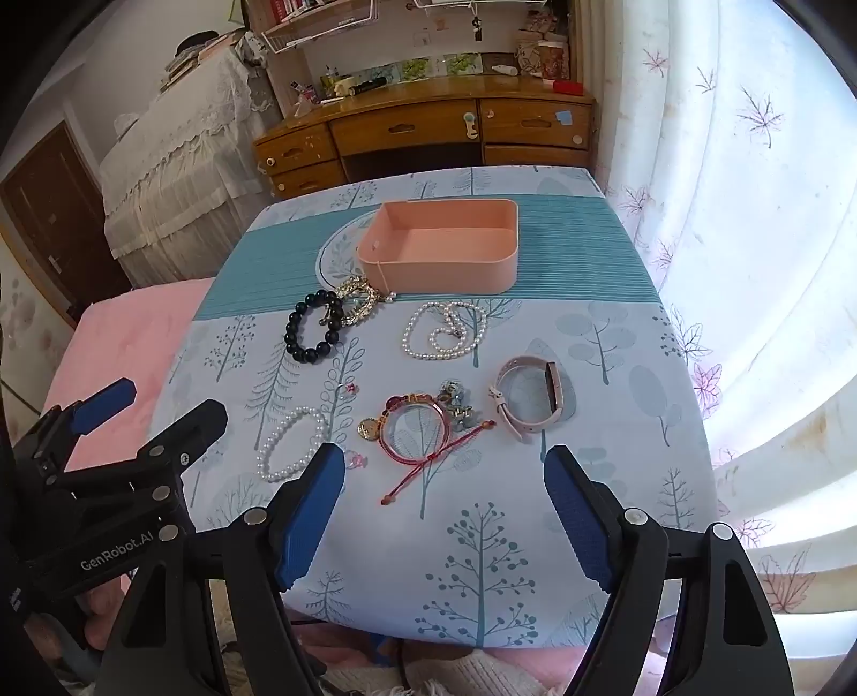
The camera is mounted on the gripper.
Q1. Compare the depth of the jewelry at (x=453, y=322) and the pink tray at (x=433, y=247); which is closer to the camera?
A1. Looks like the jewelry.

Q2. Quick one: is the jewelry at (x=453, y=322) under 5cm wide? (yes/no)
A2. no

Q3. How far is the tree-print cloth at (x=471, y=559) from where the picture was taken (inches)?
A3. Somewhere near 8.5in.

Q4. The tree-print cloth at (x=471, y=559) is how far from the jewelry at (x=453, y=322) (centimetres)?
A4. Roughly 22.2cm in a straight line.

